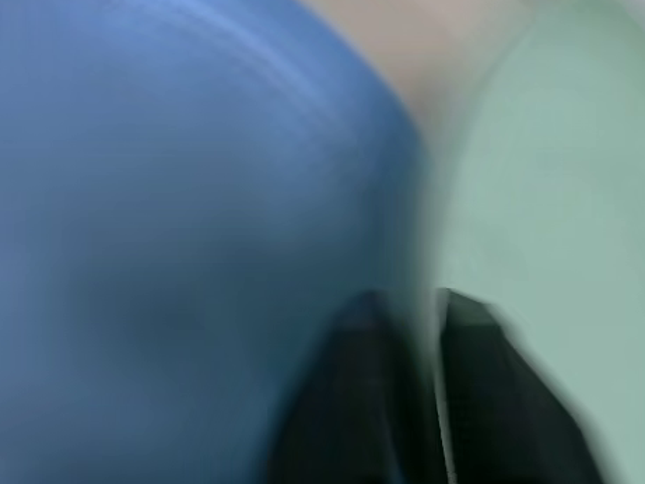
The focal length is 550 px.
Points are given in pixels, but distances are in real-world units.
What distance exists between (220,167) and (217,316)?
0.04m

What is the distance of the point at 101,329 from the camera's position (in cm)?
11.4

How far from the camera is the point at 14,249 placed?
112 millimetres

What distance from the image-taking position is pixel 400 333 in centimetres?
8.3

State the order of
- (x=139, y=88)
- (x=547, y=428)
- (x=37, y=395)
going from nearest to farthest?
1. (x=547, y=428)
2. (x=37, y=395)
3. (x=139, y=88)

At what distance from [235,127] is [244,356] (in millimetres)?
63

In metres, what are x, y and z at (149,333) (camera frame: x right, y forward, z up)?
(-0.036, 0.118, -0.019)

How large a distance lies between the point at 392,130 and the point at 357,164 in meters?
0.02

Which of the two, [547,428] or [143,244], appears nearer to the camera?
[547,428]

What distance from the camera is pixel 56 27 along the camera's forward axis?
137mm

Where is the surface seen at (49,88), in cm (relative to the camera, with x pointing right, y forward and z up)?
(-6.2, 13.1, 3.5)

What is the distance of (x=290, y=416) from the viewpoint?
6.9cm

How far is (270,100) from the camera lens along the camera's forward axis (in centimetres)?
16.1

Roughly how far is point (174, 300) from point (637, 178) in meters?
0.15

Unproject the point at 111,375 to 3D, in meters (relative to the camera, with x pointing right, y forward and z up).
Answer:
(-0.041, 0.110, -0.026)

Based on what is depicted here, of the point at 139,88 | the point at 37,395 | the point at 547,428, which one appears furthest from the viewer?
the point at 139,88

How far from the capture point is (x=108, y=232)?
0.406ft

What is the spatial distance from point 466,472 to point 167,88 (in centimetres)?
12.1

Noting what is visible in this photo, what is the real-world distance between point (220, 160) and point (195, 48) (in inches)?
1.30

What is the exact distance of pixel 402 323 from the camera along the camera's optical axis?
0.09 metres

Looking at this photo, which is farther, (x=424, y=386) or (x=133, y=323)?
(x=133, y=323)

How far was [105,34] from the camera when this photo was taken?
0.469ft

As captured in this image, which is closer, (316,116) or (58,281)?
(58,281)
